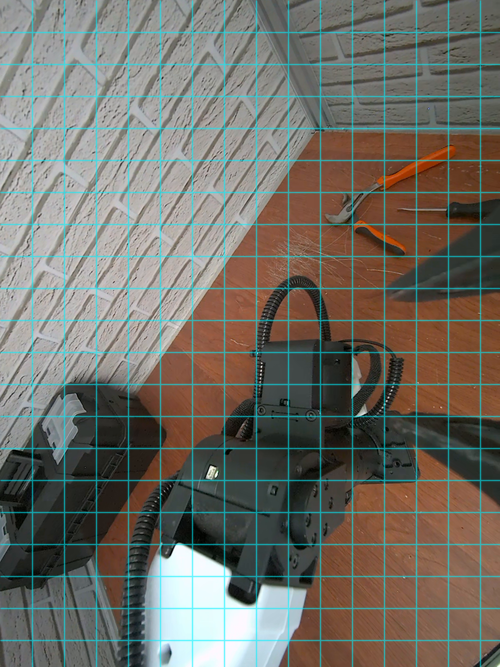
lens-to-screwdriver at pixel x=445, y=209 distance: 0.457 m
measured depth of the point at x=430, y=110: 0.544 m
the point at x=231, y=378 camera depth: 0.578 m
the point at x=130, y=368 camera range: 0.729 m
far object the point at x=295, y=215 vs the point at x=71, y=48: the point at x=295, y=215
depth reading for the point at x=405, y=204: 0.510 m
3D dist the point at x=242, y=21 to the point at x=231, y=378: 0.655 m
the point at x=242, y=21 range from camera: 0.546 m
